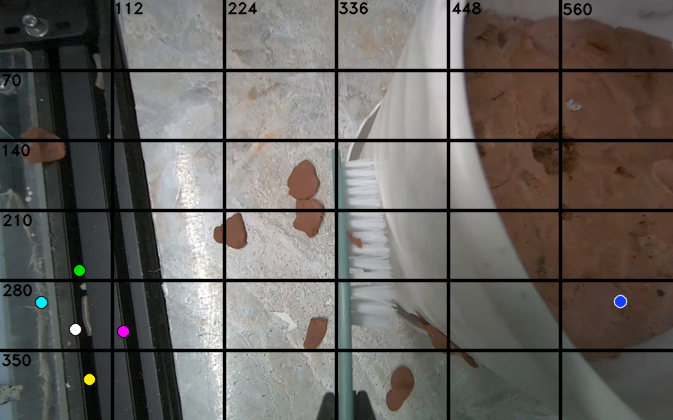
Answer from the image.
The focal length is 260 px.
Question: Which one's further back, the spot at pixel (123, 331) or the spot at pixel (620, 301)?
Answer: the spot at pixel (123, 331)

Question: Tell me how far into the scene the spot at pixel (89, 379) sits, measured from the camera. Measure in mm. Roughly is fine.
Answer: Looks like 193 mm.

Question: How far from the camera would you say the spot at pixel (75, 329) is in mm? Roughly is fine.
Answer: 192 mm, roughly.

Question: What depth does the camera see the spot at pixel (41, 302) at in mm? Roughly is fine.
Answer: Its depth is about 188 mm.

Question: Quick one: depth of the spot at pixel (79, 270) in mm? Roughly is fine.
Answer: 195 mm, roughly.

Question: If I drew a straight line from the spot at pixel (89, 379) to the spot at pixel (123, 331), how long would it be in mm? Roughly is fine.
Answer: Roughly 38 mm in a straight line.

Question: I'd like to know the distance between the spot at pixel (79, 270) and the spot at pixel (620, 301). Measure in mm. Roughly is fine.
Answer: It's about 321 mm.

